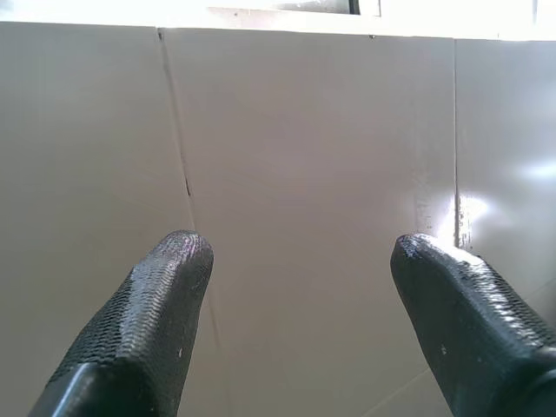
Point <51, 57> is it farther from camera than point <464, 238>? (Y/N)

N

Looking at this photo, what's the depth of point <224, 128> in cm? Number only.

17

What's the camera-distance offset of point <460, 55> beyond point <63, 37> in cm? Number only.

13

